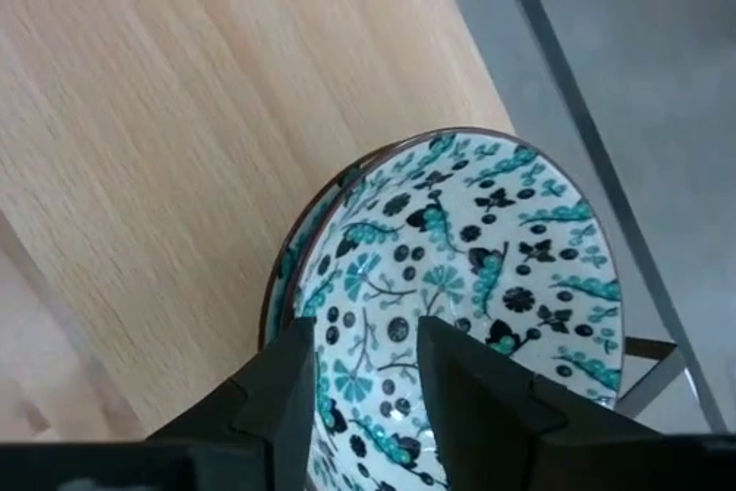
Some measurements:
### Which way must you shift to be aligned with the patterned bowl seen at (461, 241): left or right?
Right, as far as I can tell.

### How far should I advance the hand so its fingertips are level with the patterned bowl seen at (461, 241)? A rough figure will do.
The patterned bowl seen at (461, 241): 0.08m.

